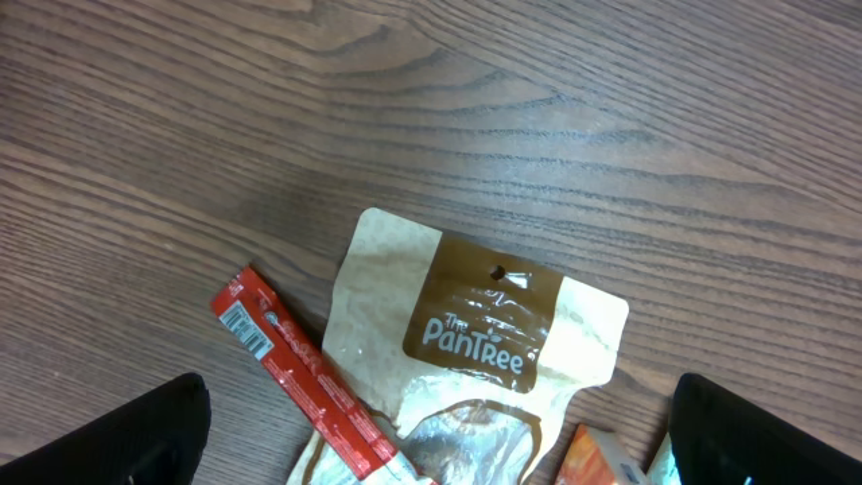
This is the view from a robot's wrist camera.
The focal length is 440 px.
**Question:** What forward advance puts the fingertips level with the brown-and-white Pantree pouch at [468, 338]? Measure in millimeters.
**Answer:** Roughly 106 millimeters ahead of the tips.

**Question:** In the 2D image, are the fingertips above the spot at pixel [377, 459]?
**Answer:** Yes.

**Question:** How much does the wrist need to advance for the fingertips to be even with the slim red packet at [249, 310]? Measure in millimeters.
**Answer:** 122 millimeters from the fingertips.

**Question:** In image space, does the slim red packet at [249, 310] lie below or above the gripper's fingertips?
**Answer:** In the 2D image, the slim red packet at [249, 310] is above the gripper's fingertips.

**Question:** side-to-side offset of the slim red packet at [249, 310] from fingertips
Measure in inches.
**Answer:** About 3.8 inches left.

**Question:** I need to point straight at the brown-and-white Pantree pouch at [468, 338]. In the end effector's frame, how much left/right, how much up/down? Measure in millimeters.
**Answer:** Shift 19 millimeters right and 68 millimeters down.

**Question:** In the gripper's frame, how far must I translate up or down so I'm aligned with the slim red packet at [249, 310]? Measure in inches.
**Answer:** Move 2.4 inches down.

